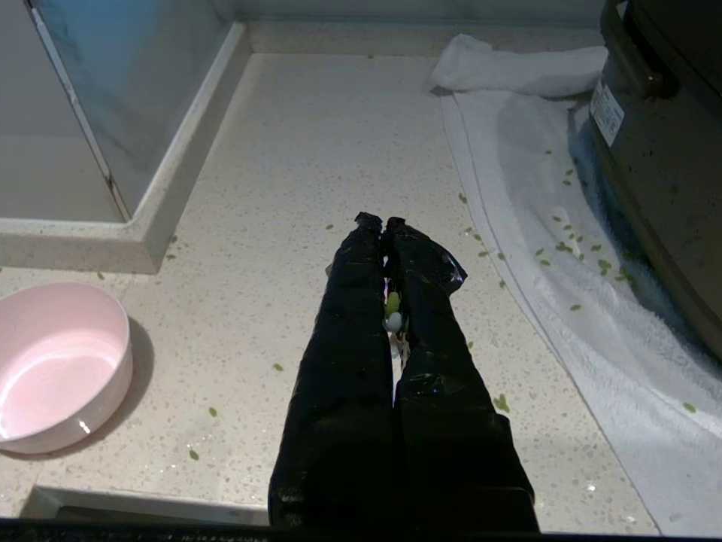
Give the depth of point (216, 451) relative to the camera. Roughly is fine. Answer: Around 12 in.
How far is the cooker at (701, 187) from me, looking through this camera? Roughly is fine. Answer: Around 12 in.
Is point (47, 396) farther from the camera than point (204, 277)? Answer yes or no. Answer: No.
